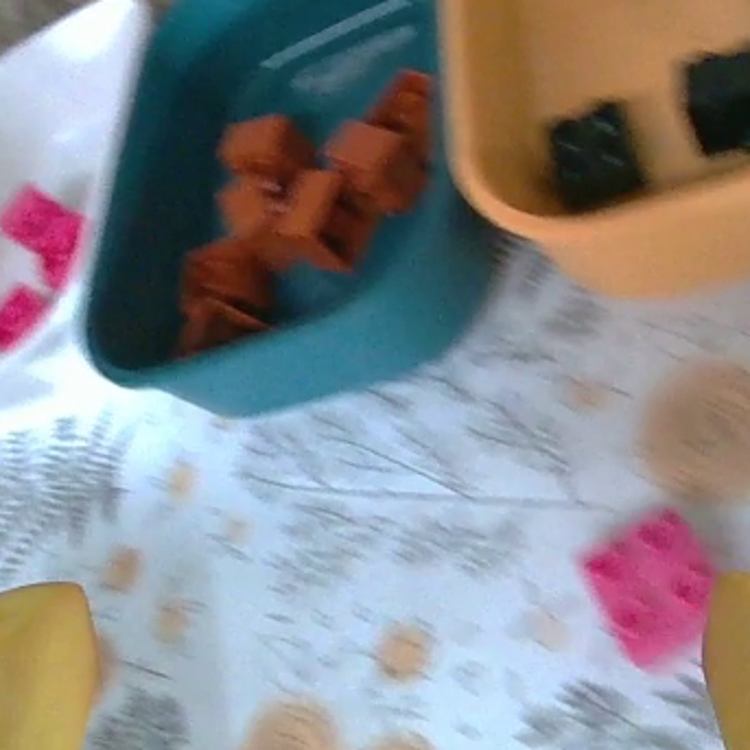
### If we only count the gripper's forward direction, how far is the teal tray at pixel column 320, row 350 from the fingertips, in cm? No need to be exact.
Close to 18cm.

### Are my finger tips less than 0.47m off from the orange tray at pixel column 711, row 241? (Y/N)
Y

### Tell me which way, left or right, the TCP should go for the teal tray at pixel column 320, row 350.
Hmm, left.

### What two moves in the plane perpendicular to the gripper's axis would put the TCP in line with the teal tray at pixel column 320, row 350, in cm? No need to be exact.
Go 2cm to the left and 7cm down.

